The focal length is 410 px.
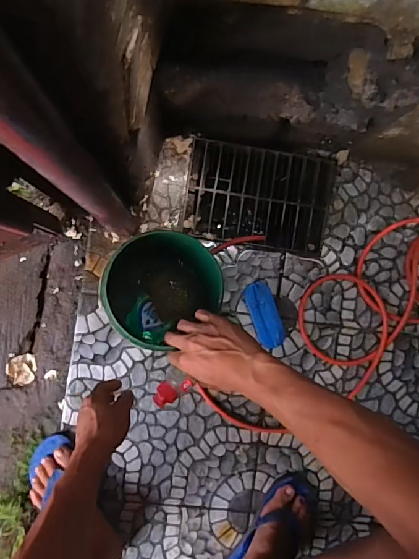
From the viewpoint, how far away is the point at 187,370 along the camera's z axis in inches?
20.33

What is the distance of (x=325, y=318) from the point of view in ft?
2.834

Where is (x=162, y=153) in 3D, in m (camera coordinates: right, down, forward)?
(-0.095, -0.257, 0.836)

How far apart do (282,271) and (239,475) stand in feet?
1.410

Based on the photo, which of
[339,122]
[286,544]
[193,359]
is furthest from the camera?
[286,544]

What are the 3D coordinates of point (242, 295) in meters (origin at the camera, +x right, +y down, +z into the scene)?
(0.068, 0.033, 0.845)

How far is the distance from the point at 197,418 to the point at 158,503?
181 mm

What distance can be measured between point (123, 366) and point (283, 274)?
37.8cm

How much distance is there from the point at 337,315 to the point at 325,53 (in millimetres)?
492

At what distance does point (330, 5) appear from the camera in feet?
1.740

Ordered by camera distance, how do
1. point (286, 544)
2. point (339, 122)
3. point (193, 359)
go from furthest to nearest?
point (286, 544)
point (339, 122)
point (193, 359)

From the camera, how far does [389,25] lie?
55.8 centimetres

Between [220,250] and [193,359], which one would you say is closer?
[193,359]

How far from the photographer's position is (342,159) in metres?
0.880

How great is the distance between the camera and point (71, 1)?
239mm

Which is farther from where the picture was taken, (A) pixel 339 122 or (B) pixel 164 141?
(B) pixel 164 141

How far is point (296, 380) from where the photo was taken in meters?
0.444

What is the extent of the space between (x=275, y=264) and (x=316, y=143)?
0.897ft

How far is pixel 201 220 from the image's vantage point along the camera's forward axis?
2.815 ft

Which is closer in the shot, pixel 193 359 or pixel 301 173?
pixel 193 359

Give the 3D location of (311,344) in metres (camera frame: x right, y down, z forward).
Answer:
(0.213, 0.136, 0.859)

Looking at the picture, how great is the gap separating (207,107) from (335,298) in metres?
0.461

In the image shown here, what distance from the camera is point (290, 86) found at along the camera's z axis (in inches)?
27.07
